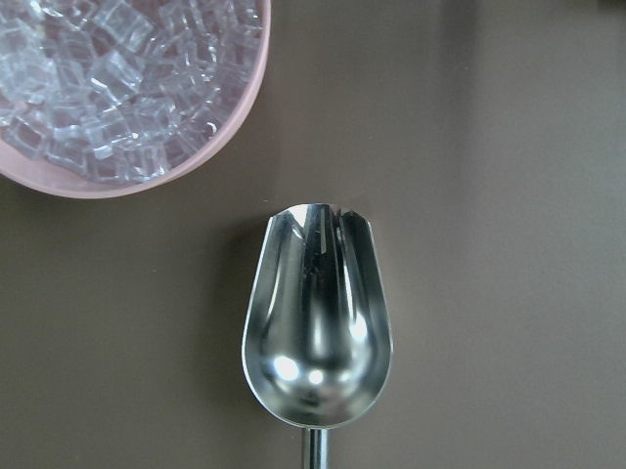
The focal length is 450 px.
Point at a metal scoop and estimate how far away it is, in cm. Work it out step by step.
Location: (316, 347)
Opposite edges: (303, 428), (340, 208)
Size in pixels = √((340 - 303)² + (428 - 208)²) = 223 px
True size ≈ 14.6 cm
Depth = focal length · true size / size in pixels = 450 · 14.6 / 223 = 29.5 cm
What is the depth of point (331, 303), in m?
0.31
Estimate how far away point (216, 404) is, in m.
0.34
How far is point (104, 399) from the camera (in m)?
0.34
